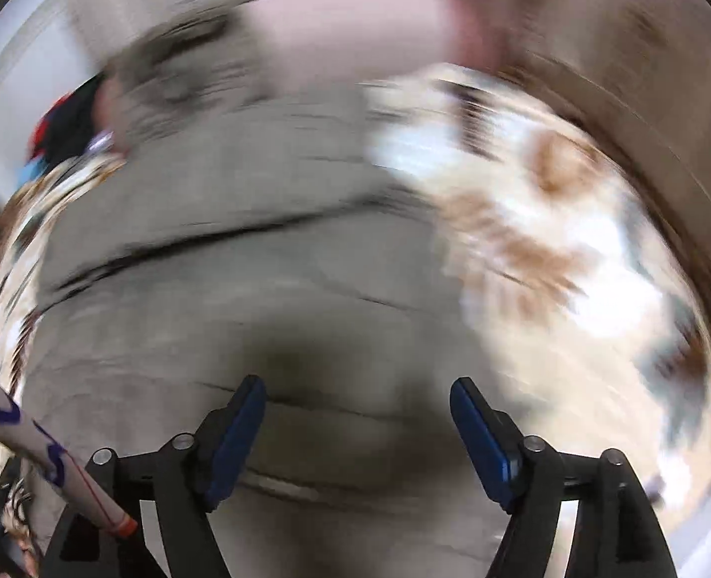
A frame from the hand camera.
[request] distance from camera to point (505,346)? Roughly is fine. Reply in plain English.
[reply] It's 20 cm away.
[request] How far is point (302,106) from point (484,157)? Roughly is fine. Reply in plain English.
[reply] approx 20 cm
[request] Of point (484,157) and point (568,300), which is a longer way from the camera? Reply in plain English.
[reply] Point (484,157) is the farther one.
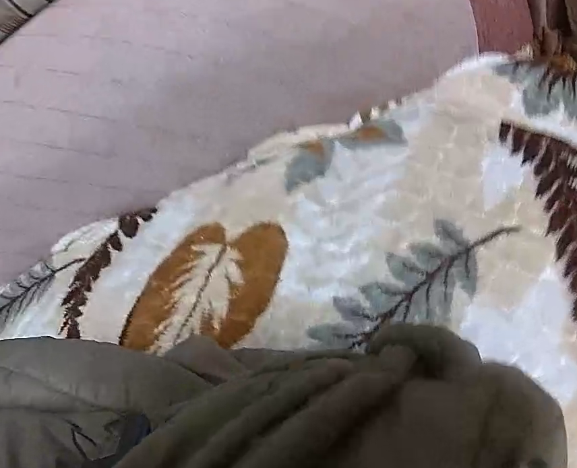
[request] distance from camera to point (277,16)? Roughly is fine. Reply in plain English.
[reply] It's 31 cm away.
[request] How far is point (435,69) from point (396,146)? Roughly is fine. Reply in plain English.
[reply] approx 10 cm
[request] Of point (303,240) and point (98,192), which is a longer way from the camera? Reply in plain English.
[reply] Point (98,192) is the farther one.
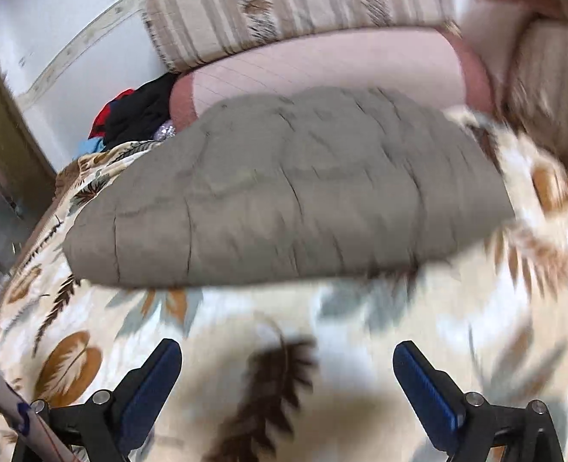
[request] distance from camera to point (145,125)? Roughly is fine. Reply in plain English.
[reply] It's 65 cm away.
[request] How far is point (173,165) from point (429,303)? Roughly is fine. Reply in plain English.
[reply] approx 29 cm
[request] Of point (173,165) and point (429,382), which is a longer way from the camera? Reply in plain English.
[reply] Point (173,165) is the farther one.
